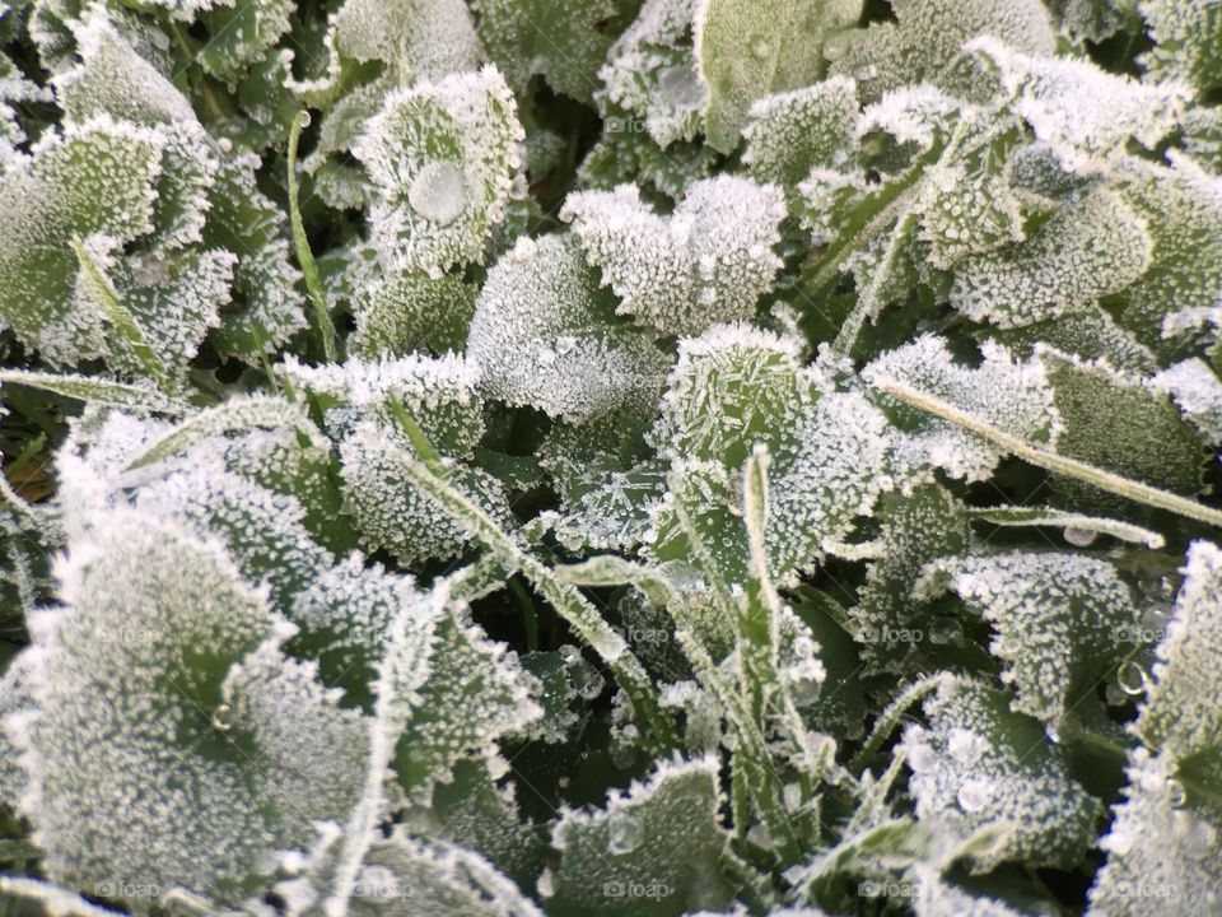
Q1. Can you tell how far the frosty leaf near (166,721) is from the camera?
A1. Roughly 137 mm.

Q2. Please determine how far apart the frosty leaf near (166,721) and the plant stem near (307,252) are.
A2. Roughly 60 mm.

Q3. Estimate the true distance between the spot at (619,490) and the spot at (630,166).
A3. It comes to 49 mm.

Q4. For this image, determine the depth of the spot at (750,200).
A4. Maybe 171 mm.

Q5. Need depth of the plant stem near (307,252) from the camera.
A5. Roughly 172 mm.

